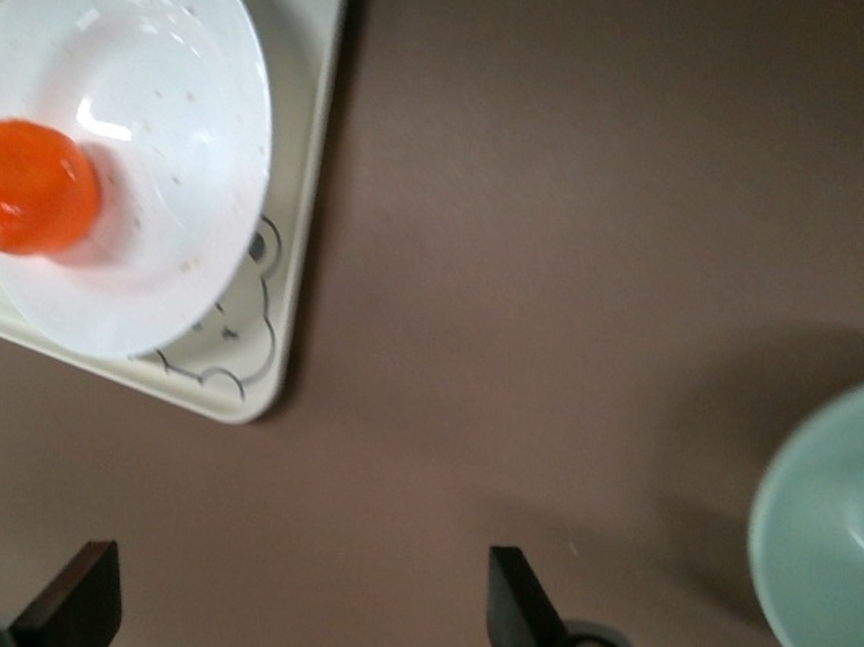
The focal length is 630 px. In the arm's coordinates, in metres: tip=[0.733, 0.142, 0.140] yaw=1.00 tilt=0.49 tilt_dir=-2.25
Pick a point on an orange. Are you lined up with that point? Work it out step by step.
Orange: pixel (20, 180)
Where the gripper would land: (466, 443)
Offset right in the image ~ -0.226 m
Offset up in the image ~ 0.132 m
Image right, in the arm's axes = (cos(yaw), sin(yaw)) = (cos(1.00), sin(1.00)) = (0.540, 0.841)
Image up, in the arm's axes = (-sin(yaw), cos(yaw)) = (-0.841, 0.540)
Move = offset right * image right + offset up * image up = -0.226 * (0.540, 0.841) + 0.132 * (-0.841, 0.540) = (-0.233, -0.119) m
Goal = tip + move = (0.733, 0.142) + (-0.233, -0.119) = (0.500, 0.023) m
Length of the move = sqrt((-0.233)**2 + (-0.119)**2) = 0.262 m
Lined up (within 0.02 m)? 0.262 >= 0.02, so no
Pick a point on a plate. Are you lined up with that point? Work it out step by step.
Plate: pixel (125, 46)
Where the gripper would land: (466, 443)
Offset right in the image ~ -0.192 m
Offset up in the image ~ 0.208 m
Image right, in the arm's axes = (cos(yaw), sin(yaw)) = (cos(1.00), sin(1.00)) = (0.540, 0.841)
Image up, in the arm's axes = (-sin(yaw), cos(yaw)) = (-0.841, 0.540)
Move = offset right * image right + offset up * image up = -0.192 * (0.540, 0.841) + 0.208 * (-0.841, 0.540) = (-0.279, -0.049) m
Goal = tip + move = (0.733, 0.142) + (-0.279, -0.049) = (0.454, 0.093) m
Length of the move = sqrt((-0.279)**2 + (-0.049)**2) = 0.283 m
Lined up (within 0.02 m)? 0.283 >= 0.02, so no
